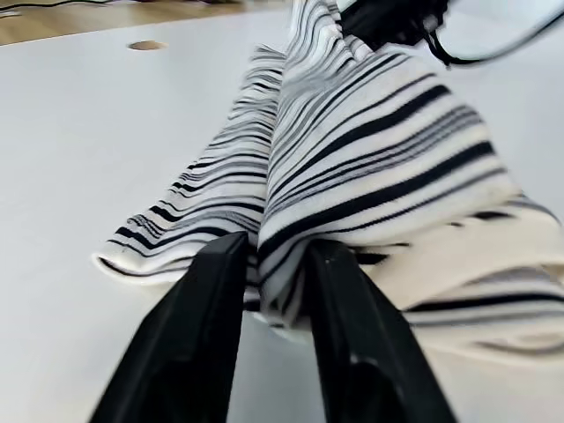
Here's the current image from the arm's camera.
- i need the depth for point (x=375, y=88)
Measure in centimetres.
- 10.1 cm.
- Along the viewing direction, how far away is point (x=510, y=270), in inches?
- 3.4 in.
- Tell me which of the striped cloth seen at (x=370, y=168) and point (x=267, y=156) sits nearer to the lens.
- The striped cloth seen at (x=370, y=168).
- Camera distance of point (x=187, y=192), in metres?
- 0.132 m.
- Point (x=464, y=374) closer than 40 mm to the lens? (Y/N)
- N.
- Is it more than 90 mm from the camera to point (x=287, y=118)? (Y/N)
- Y.
